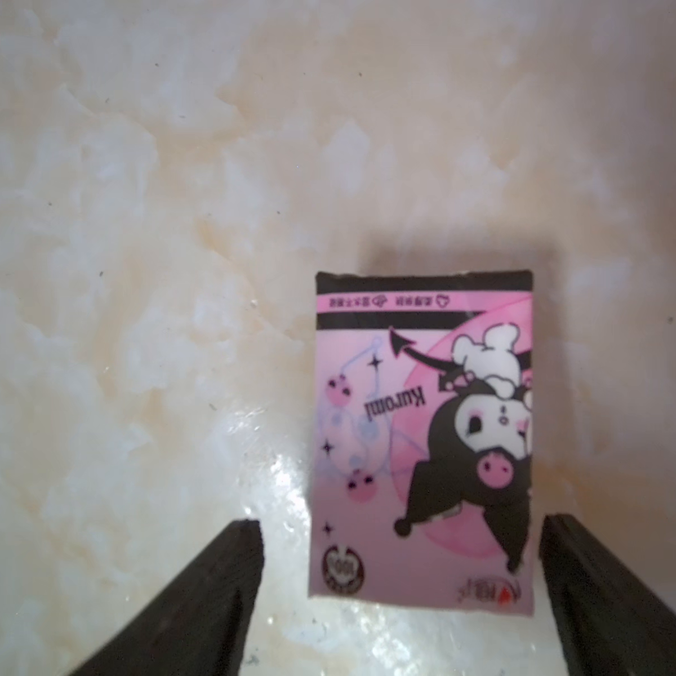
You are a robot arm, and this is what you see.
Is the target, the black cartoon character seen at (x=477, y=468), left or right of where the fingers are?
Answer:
right
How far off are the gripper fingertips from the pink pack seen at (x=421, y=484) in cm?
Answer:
2.2 cm
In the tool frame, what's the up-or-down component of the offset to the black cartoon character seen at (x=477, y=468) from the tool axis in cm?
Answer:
2.6 cm up
